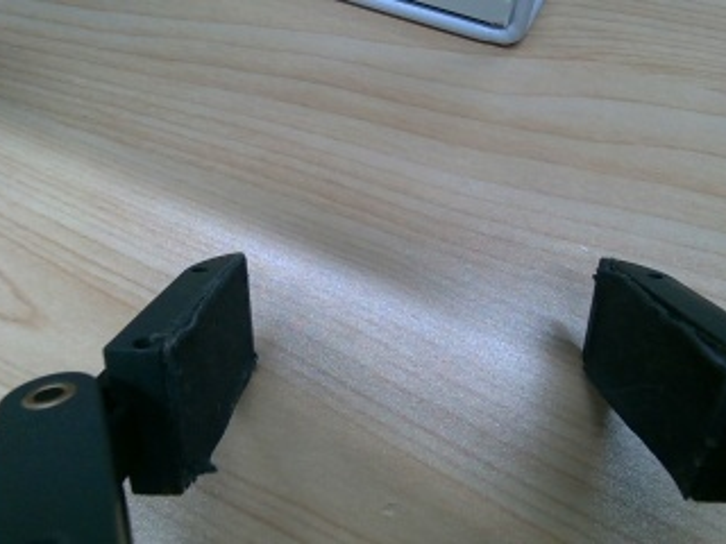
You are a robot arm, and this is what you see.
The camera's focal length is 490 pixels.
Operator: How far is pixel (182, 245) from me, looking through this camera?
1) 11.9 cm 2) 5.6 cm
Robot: 1)
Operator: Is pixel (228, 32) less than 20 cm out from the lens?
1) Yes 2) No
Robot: 1)
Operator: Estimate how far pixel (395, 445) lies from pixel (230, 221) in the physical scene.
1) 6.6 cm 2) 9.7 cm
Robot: 1)
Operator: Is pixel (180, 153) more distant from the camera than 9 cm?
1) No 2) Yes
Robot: 2)
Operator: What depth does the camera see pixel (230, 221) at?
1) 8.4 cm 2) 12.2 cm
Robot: 2)
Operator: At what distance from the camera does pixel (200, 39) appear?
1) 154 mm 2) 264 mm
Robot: 1)
